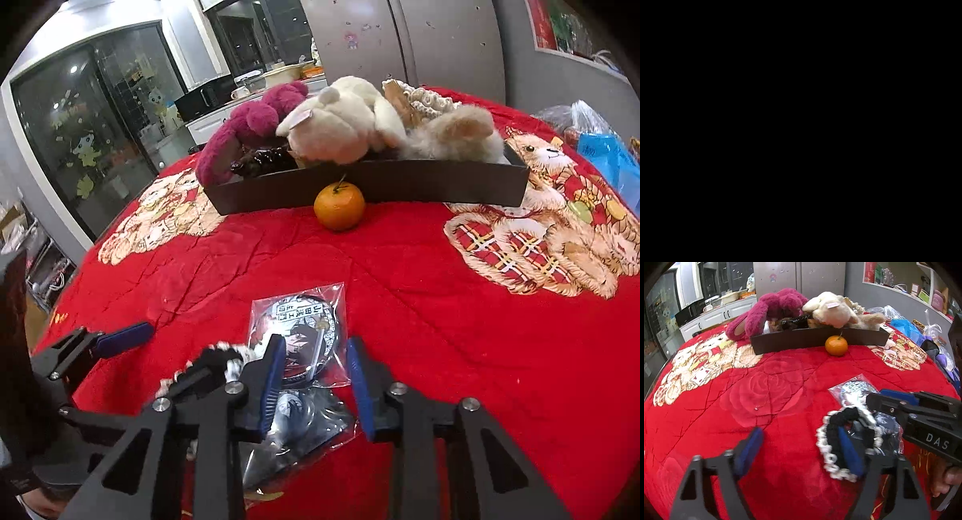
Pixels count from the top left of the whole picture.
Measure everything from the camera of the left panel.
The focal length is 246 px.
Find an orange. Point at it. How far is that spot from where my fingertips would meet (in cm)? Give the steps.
Where the fingertips would meet: pixel (317, 343), depth ≈ 12.9 cm
Orange: pixel (339, 206), depth ≈ 17.1 cm
Forward = object depth - fingertip depth = 17.1 - 12.9 = 4.2 cm
Right of the fingertips ≈ 1.6 cm
Down from the fingertips ≈ -8.6 cm
Straight-line distance = √(forward² + right² + down²) = √(4.2² + 1.6² + (-8.6)²) = 9.7 cm
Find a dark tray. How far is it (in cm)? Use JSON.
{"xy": [400, 184], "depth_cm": 17.7}
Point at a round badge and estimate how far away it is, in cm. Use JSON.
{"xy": [304, 316], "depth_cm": 13.7}
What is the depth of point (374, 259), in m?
0.157
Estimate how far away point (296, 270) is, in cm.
17.0
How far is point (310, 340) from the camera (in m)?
0.127
